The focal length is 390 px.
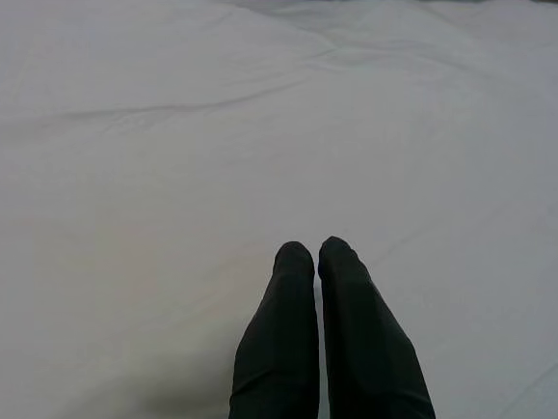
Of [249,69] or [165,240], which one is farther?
[249,69]

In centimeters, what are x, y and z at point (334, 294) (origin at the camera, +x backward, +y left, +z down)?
(-7.8, -1.1, 1.7)

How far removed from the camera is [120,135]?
205 millimetres

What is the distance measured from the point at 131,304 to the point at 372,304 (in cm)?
11.2

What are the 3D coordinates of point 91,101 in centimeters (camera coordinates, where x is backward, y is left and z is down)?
(-21.5, 10.3, -5.9)

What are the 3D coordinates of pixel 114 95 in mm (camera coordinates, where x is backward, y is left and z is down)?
(-218, 92, -64)

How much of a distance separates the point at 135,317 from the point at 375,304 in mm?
109

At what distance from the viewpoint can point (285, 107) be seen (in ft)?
0.730

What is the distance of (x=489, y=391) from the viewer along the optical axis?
0.145 meters

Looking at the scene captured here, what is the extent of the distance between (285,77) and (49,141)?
13.4 cm

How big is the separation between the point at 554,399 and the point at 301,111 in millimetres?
174

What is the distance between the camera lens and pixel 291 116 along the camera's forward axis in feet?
0.718

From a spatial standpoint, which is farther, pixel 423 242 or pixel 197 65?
pixel 197 65

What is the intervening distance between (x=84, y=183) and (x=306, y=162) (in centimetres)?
10.9

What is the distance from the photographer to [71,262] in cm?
16.3

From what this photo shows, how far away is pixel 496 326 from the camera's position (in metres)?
0.158

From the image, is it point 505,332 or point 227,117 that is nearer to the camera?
point 505,332

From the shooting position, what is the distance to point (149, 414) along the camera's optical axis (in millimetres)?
131

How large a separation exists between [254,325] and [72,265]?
4.70 inches

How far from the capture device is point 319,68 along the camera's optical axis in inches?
9.58

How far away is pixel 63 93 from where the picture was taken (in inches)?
8.56
